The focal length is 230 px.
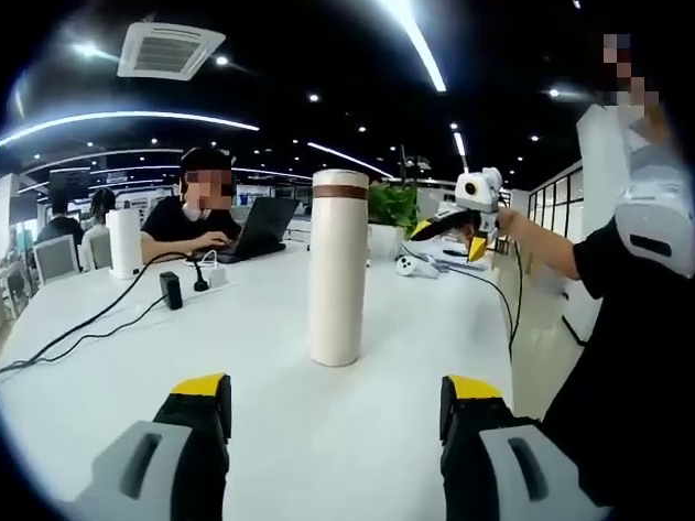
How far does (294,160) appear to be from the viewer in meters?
4.848

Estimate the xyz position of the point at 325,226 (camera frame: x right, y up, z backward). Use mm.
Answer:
(-21, 33, -225)

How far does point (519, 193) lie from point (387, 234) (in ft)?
18.695

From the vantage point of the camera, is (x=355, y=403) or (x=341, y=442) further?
(x=355, y=403)

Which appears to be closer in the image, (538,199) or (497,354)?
(497,354)

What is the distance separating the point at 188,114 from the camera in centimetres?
256.1

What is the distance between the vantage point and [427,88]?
237.2cm

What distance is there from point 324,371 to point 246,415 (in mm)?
101

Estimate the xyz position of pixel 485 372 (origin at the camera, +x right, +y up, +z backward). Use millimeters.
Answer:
(163, -131, -216)

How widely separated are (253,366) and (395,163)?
557.4cm

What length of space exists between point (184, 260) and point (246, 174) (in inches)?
188.76

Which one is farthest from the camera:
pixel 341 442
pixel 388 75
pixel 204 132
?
pixel 204 132

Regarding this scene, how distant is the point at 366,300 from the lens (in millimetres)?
449

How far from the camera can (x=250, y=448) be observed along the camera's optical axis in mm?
125

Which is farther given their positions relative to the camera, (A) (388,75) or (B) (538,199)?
(B) (538,199)

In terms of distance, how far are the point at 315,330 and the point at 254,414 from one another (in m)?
0.116

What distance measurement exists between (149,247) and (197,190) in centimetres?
32.9

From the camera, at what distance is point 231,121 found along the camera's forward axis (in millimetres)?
3176

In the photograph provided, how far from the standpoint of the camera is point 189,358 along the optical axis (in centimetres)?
22.1

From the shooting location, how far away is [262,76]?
2.219 metres

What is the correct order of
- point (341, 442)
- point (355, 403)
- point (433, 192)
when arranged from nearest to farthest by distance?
1. point (341, 442)
2. point (355, 403)
3. point (433, 192)

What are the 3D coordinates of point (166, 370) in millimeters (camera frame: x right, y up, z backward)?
(-212, -127, -188)

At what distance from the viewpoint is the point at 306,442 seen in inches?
5.53
